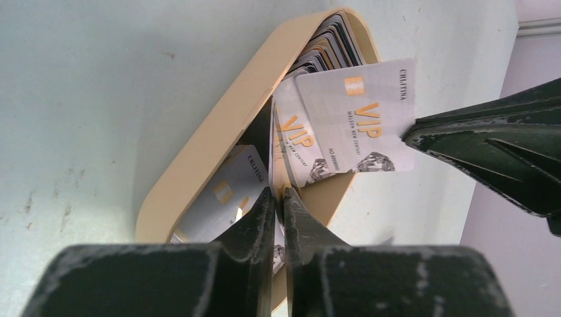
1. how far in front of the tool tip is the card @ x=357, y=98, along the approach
3.1cm
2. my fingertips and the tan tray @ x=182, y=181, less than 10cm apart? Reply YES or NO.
YES
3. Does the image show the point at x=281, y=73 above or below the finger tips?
above
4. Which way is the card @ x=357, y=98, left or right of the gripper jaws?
right
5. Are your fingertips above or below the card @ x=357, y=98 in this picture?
below
